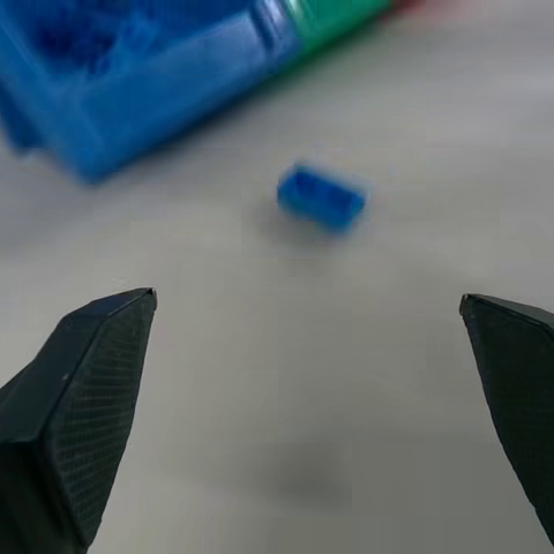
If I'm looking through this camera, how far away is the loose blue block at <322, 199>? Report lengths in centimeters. ~17 centimeters
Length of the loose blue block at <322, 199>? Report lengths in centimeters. ~3 centimeters
